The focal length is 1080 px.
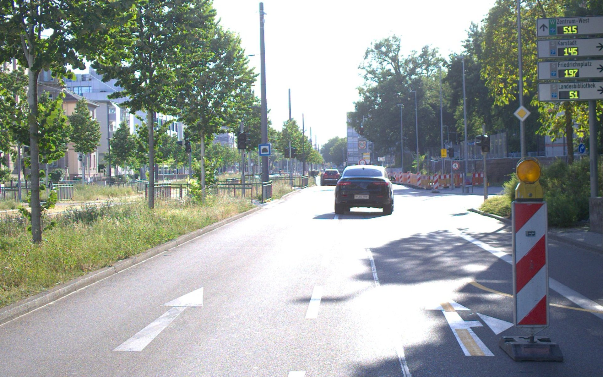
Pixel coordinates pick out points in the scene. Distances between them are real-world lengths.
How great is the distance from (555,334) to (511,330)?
418mm

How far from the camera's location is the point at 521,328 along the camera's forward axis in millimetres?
10755

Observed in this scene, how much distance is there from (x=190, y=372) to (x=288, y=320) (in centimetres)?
299

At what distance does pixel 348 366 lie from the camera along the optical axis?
8500 millimetres

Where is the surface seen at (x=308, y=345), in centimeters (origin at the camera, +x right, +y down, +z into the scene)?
(8, 142, 957)

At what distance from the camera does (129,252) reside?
17.4 metres

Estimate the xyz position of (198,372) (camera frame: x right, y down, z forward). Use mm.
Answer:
(-781, 1435, 8266)

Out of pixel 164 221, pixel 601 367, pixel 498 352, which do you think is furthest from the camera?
pixel 164 221

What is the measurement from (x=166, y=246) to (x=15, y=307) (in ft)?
29.5

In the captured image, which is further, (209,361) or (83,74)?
(83,74)

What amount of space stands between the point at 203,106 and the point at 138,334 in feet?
85.8

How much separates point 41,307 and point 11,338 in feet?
5.94

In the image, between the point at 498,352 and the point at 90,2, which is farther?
the point at 90,2

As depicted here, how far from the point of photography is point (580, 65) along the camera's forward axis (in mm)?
28128

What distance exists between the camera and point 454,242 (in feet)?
76.3

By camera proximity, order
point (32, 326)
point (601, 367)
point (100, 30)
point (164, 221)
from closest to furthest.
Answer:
point (601, 367), point (32, 326), point (100, 30), point (164, 221)

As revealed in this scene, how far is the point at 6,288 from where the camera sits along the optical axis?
12.4 m

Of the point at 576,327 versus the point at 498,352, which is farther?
the point at 576,327

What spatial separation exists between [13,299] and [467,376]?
18.6 ft

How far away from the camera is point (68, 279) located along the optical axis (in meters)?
13.8

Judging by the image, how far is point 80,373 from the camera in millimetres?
8303

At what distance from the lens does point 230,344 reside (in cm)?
969

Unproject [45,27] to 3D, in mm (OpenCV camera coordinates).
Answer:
(-3788, -2329, 16030)
